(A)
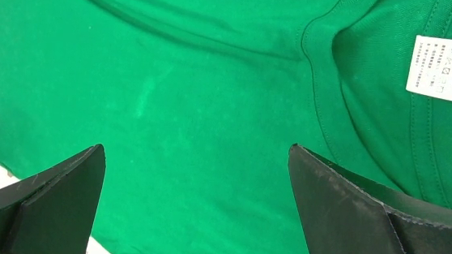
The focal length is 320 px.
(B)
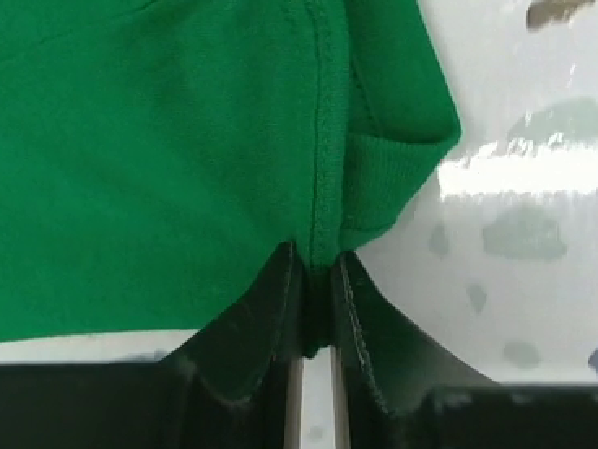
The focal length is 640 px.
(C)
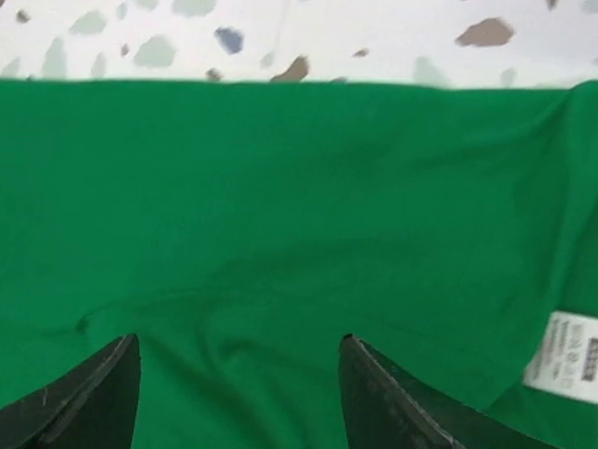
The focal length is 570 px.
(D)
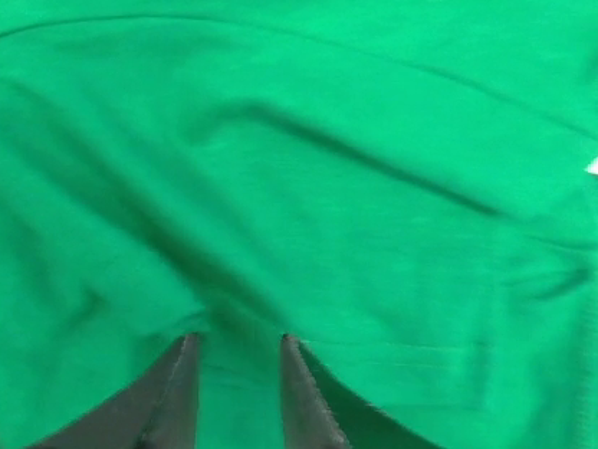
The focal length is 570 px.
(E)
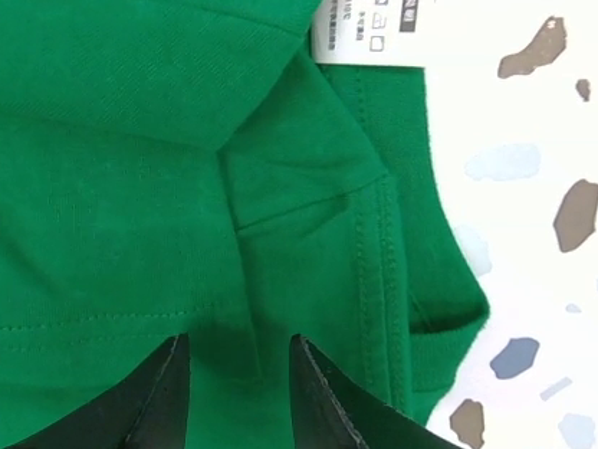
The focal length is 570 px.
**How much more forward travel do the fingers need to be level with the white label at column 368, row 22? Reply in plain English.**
To be level with the white label at column 368, row 22, the gripper must still advance 57 mm.

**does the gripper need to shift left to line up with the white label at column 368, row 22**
no

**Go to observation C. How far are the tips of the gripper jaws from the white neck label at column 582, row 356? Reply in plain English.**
Straight-line range from the fingertips to the white neck label at column 582, row 356: 151 mm.

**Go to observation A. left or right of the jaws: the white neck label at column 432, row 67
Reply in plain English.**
The white neck label at column 432, row 67 is positioned to the gripper's right.

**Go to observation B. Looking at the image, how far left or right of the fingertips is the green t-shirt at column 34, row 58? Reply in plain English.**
Centering the tool tip on the green t-shirt at column 34, row 58 calls for a sideways translation of 62 mm to the left.

